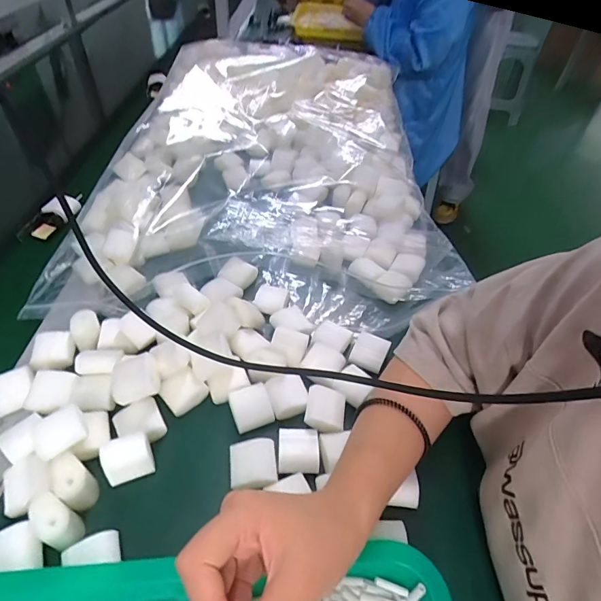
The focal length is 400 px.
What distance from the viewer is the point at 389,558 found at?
26.7 centimetres

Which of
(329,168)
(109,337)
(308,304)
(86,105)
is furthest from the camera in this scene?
(86,105)

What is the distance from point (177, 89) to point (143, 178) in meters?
0.186

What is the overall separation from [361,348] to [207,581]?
0.864 ft

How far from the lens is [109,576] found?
258 millimetres

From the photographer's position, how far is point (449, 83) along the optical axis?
122.4 centimetres

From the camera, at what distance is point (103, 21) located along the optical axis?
3.613 ft

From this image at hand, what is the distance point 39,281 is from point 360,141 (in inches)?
19.39

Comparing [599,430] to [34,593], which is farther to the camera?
[34,593]

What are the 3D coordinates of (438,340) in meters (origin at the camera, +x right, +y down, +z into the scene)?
(0.112, 0.033, 0.328)

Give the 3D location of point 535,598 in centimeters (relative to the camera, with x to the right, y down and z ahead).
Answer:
(13.7, 17.4, 23.5)

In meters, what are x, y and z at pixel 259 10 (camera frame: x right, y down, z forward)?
(-0.135, -0.952, 1.321)

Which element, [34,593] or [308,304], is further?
[308,304]

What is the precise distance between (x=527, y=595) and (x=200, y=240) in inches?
17.77

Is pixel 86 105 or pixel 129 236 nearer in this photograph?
pixel 129 236

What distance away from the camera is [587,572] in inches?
8.13

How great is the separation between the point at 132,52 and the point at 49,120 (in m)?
0.309

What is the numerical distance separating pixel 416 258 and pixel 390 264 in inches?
1.34

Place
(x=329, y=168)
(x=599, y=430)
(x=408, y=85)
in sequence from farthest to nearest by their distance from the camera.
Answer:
1. (x=408, y=85)
2. (x=329, y=168)
3. (x=599, y=430)

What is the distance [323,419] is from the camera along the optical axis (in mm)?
343

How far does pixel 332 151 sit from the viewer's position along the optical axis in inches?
25.60

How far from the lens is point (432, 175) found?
64.04 inches

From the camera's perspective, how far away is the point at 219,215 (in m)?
0.510
